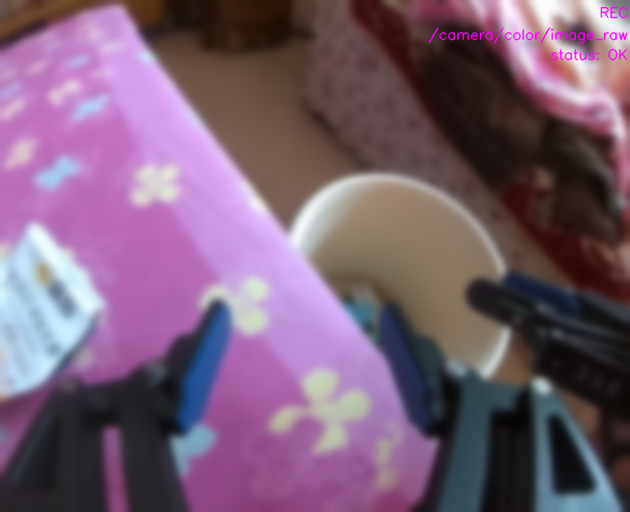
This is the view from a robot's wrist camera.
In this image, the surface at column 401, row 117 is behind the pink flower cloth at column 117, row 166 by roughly forty-four centimetres.
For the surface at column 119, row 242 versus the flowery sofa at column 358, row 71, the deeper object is the flowery sofa at column 358, row 71.
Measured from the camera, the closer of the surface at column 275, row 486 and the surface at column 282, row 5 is the surface at column 275, row 486.
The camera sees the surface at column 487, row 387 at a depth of seven centimetres.
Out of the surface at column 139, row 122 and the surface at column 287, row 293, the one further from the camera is the surface at column 139, row 122.
